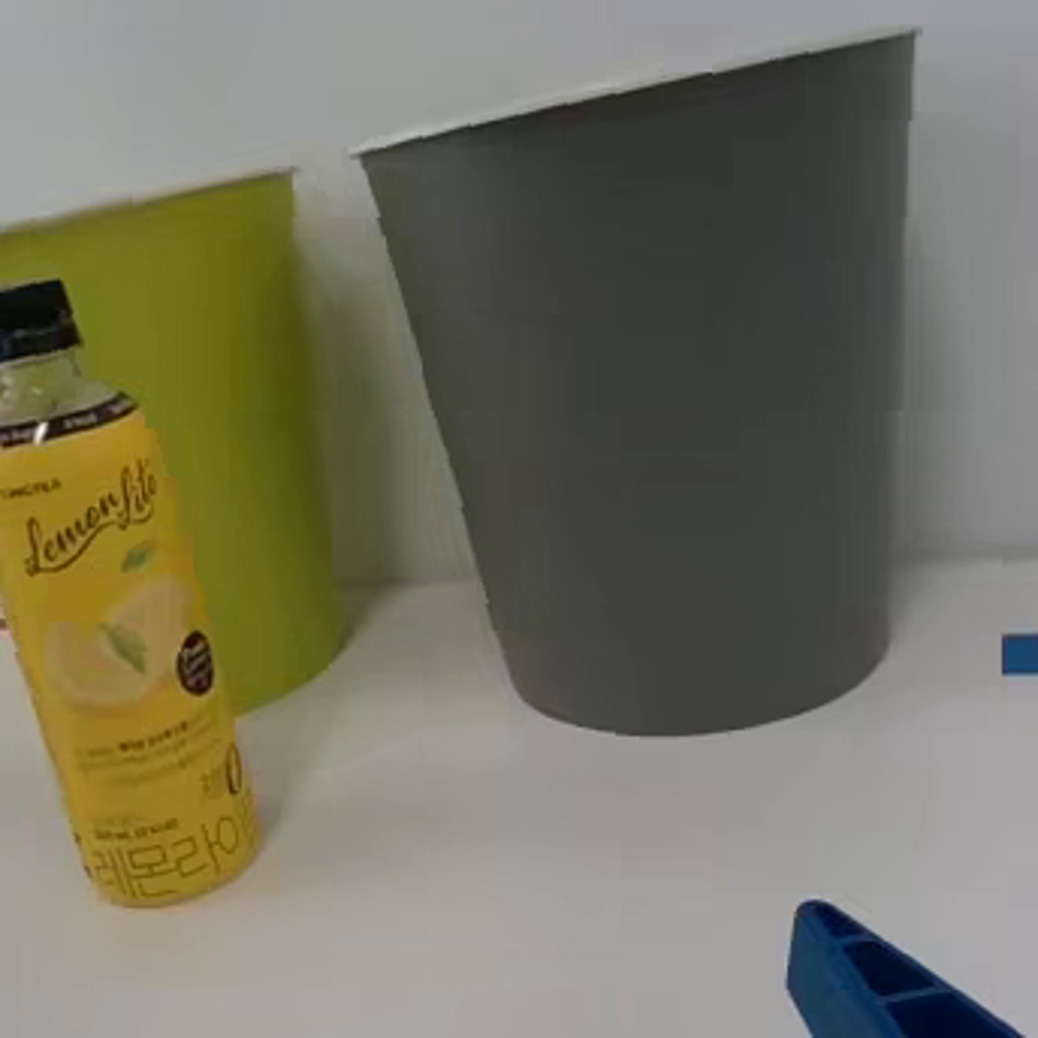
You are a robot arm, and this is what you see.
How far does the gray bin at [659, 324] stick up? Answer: I'd say 22.3 cm.
